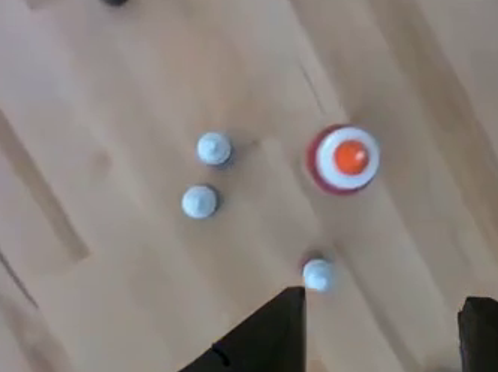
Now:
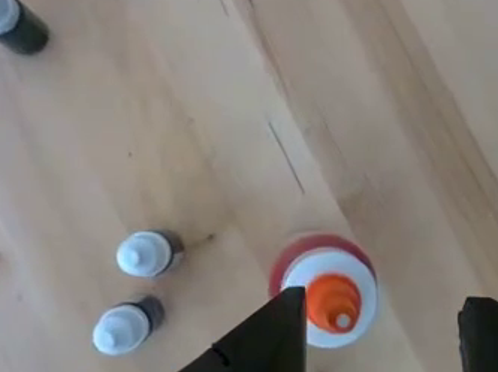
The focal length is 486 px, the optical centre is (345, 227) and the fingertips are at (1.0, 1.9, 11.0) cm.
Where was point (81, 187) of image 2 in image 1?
[159, 106]
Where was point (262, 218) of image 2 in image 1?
[292, 130]
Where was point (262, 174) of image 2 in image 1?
[291, 97]
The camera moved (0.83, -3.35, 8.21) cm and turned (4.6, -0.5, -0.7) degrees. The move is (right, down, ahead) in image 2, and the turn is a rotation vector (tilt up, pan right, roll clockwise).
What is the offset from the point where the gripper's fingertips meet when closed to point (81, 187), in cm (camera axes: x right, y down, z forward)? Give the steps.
In image 1: (159, 106)
Lens distortion: small
Corrected for the turn = (159, 106) rotated by (-4.6, 0.5, 0.7) degrees = (168, 145)
Parallax in x = 168 - 81 = 87 px
Pixels from centre = 168 - 345 = -177 px
Depth = (focal length * move right - pixels from centre * move ahead) / parallax = (486 * 0.83 - (-177) * 8.21) / 87 = (403.38 - (-1453.17)) / 87 = 1856.55 / 87 = 21.3 cm
Right of the camera = (x - centre x) * depth / focal length = (81 - 345) * 21.3 / 486 = -11.6 cm
Down from the camera = (y - centre y) * depth / focal length = (187 - 227) * 21.3 / 486 = -1.8 cm
Offset = (right, down, depth) - fingertips = (-11.6, -1.8, 21.3) - (1.0, 1.9, 11.0) = (-12.6, -3.7, 10.3) cm
Between the fingers? no
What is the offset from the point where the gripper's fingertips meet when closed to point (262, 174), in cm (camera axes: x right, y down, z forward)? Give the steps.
In image 1: (291, 97)
Lens distortion: small
Corrected for the turn = (291, 97) rotated by (-4.6, 0.5, 0.7) degrees = (298, 138)
Parallax in x = 298 - 262 = 36 px
Pixels from centre = 298 - 345 = -47 px
Depth = (focal length * move right - pixels from centre * move ahead) / parallax = (486 * 0.83 - (-47) * 8.21) / 36 = (403.38 - (-385.87)) / 36 = 789.25 / 36 = 21.9 cm
Right of the camera = (x - centre x) * depth / focal length = (262 - 345) * 21.9 / 486 = -3.7 cm
Down from the camera = (y - centre y) * depth / focal length = (174 - 227) * 21.9 / 486 = -2.4 cm
Offset = (right, down, depth) - fingertips = (-3.7, -2.4, 21.9) - (1.0, 1.9, 11.0) = (-4.7, -4.3, 10.9) cm
Between the fingers? no
